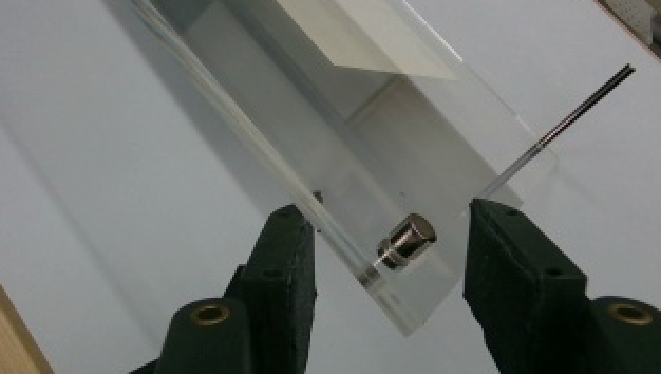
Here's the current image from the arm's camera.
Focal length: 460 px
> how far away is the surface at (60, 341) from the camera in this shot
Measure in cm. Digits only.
15.7
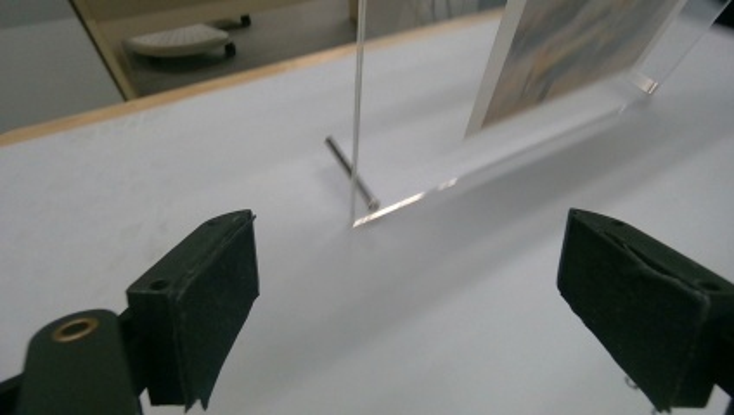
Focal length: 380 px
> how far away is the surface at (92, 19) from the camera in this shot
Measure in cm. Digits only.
104.8
